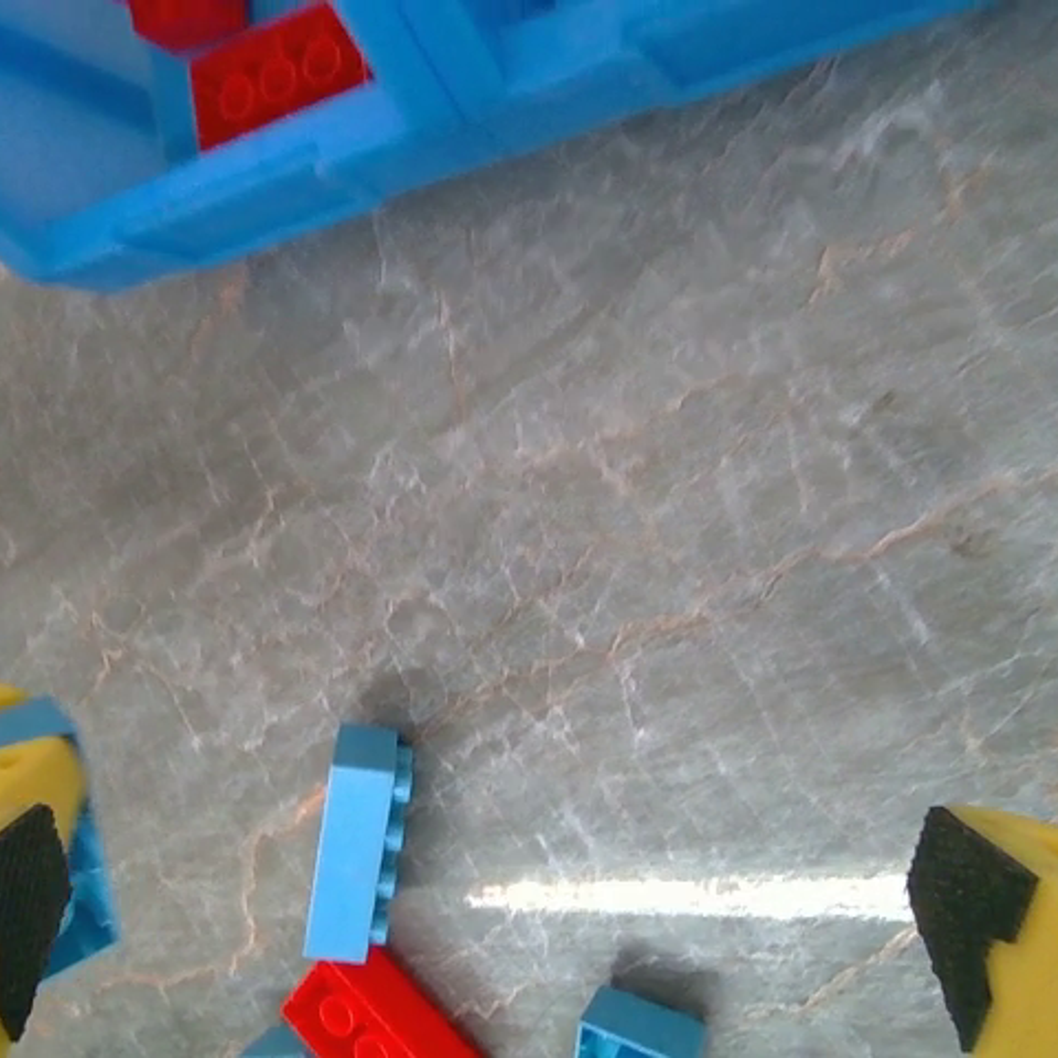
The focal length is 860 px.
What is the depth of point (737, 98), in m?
0.221
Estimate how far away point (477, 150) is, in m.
0.216
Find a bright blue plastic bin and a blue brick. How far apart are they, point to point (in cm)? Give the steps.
Bright blue plastic bin: pixel (25, 115), depth ~ 25.6 cm
Blue brick: pixel (373, 765), depth ~ 25.4 cm
Offset in the image plane ~ 22.1 cm
Depth offset = 25.6 - 25.4 = 0.2 cm
Total distance = sqrt(offset in the image plane**2 + depth offset**2) = sqrt(22.1**2 + 0.2**2) = 22.1 cm
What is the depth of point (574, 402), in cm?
24.6
